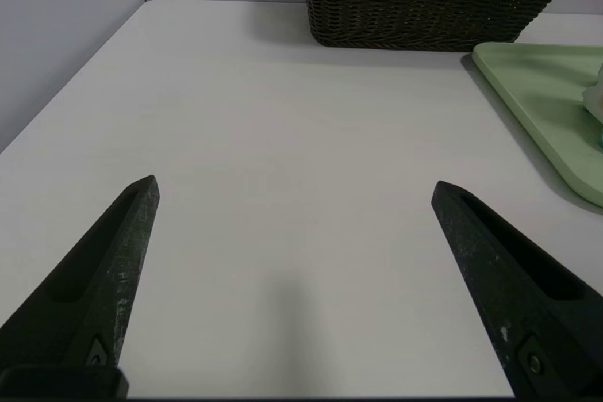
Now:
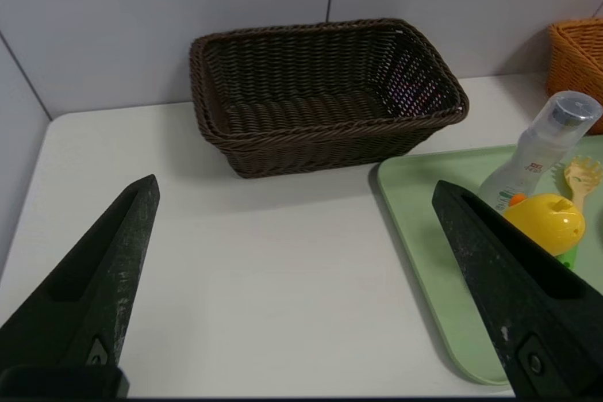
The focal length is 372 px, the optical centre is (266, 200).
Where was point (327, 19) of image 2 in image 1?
out of view
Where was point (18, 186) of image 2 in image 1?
[103, 31]
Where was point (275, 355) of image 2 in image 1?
[346, 159]
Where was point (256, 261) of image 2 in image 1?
[331, 96]
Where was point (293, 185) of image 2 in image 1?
[377, 56]
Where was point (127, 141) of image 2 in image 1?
[212, 18]
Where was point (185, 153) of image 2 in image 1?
[266, 29]
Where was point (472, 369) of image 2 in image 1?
out of view
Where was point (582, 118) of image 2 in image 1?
out of view
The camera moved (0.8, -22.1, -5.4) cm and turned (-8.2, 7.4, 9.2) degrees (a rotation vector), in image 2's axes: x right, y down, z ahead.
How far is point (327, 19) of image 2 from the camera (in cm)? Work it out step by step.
Match in image 1: out of view, so can't triangulate
Estimated depth ≈ 48.8 cm
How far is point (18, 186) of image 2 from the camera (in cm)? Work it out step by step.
Match in image 1: (103, 31)
Lens distortion: small
Without the rotation = (103, 31) rotated by (8.2, -7.4, -9.2) degrees = (-9, -17)
Disparity in y = -17 - 186 = -203 px
Pixels from centre = -17 - 200 = -217 px
Depth = (focal length * move down - pixels from centre * move ahead) / disparity = (372 * (-22.1) - (-217) * (-5.4)) / (-203) = (-8221.2 - 1171.8) / (-203) = -9393 / (-203) = 46.3 cm
